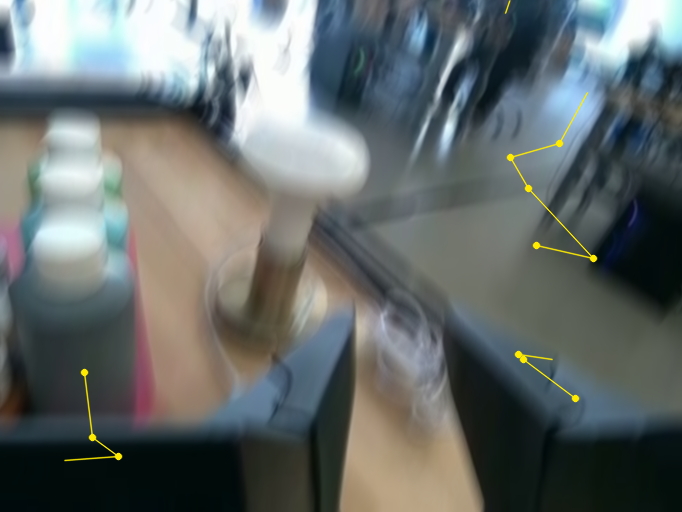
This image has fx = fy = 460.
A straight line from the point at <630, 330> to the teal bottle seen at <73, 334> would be 2.45 m long.
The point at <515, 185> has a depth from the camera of 3.23 m.
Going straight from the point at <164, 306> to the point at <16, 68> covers 0.52 m.
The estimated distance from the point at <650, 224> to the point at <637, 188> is 0.21 m.
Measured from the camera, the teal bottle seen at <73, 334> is 0.20 m away.
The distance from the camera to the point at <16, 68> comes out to 0.68 m.
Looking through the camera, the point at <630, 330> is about 2.12 m away.
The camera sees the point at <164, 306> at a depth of 0.40 m.
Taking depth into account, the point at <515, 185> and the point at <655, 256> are 1.16 m apart.
